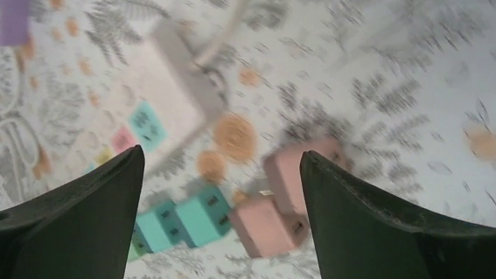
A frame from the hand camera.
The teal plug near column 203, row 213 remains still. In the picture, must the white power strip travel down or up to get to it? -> down
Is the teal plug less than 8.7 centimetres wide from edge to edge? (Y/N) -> Y
